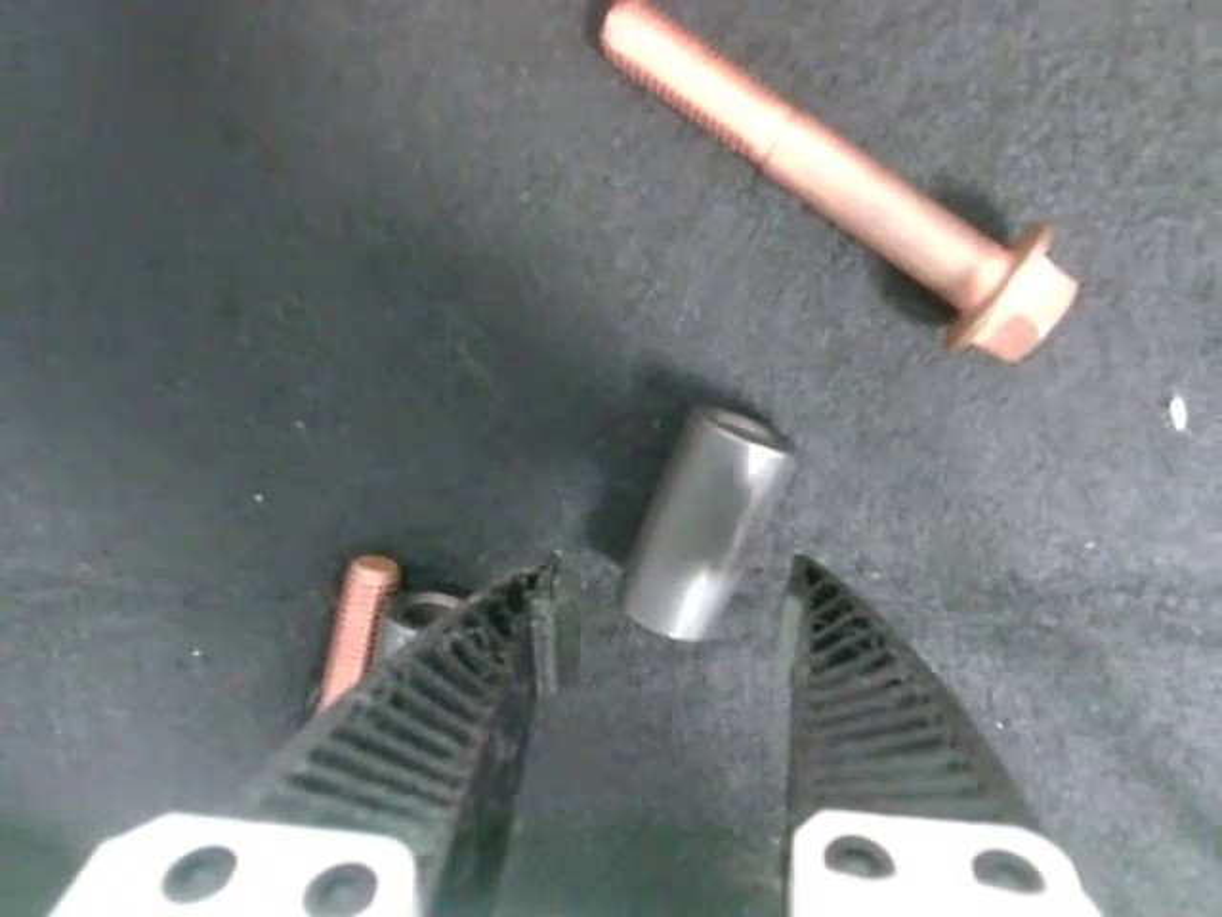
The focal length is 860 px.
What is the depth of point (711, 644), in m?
0.147
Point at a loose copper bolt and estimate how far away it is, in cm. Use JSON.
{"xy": [841, 182], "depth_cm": 11.7}
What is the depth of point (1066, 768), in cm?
14.1
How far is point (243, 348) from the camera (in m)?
0.147
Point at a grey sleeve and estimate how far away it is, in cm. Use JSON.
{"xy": [707, 520], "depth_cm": 13.5}
